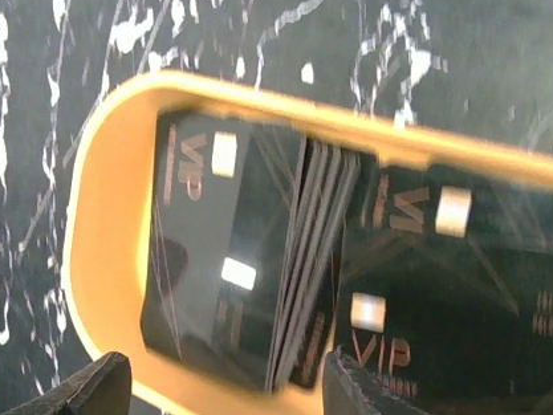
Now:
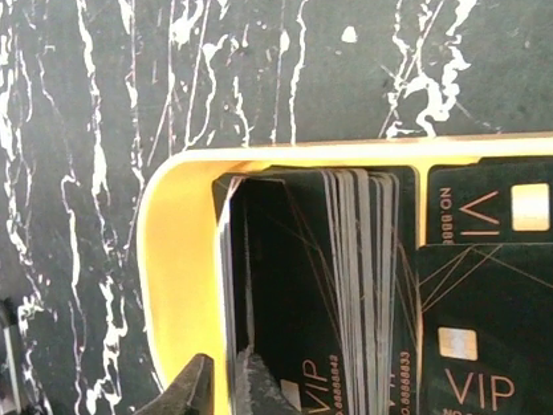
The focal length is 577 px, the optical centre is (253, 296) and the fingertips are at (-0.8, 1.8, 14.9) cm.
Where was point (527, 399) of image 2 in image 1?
[418, 364]
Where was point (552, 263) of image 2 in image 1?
[462, 254]
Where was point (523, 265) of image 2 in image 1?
[438, 254]
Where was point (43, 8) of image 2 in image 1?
out of view
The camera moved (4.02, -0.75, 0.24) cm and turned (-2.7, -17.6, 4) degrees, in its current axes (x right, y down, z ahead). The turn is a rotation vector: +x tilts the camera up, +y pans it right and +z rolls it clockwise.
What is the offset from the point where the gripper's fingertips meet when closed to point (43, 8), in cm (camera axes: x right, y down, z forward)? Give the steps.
In image 1: out of view, so can't triangulate
Depth: about 30.3 cm
Right of the camera: about -11.1 cm
Down from the camera: about -15.3 cm
From the fingertips = (right, down, depth) - fingertips = (-11.1, -15.3, 30.3) - (-0.8, 1.8, 14.9) = (-10.3, -17.1, 15.4) cm
Between the fingers? no
